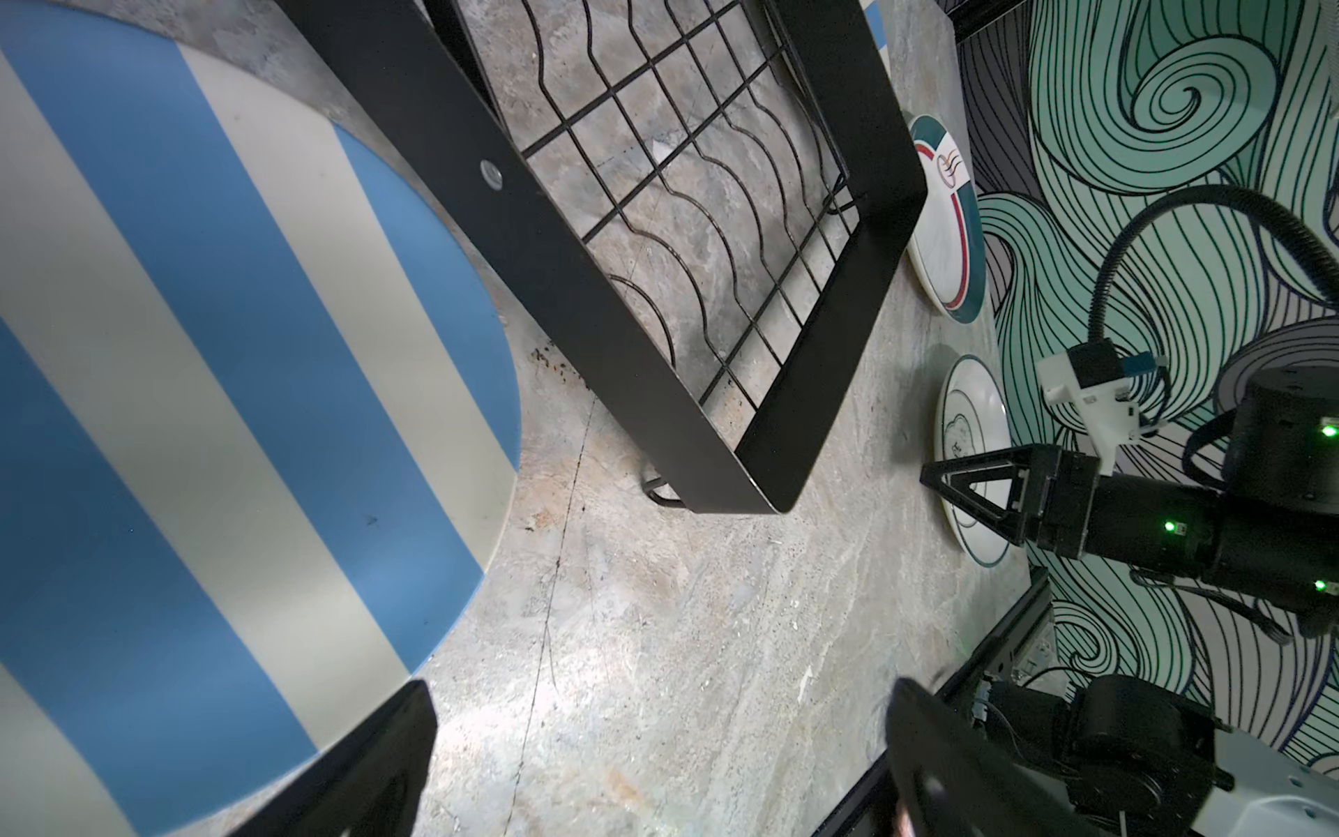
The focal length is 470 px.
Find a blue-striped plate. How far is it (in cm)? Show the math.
Pixel: (262, 405)
Edge pixels: (259, 81), (259, 786)
Size in pixels = 786 - 81 = 705 px
Physical size: about 19.6 cm
Distance = focal length * physical size / size in pixels = 470 * 19.6 / 705 = 13.1 cm
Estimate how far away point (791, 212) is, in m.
0.336
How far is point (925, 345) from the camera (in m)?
0.477
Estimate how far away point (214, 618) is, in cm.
13.3
